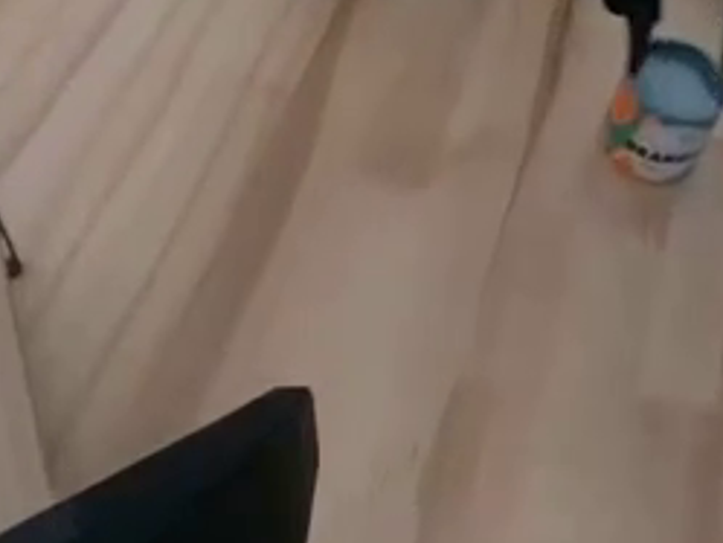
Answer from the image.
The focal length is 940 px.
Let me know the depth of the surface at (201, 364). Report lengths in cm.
47.2 centimetres

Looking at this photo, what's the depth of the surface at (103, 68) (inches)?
22.5 inches

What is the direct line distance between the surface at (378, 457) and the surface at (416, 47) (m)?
0.273 metres

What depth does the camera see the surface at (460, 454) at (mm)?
451 millimetres

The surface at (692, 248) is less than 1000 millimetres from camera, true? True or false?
True

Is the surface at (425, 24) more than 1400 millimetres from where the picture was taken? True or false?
False

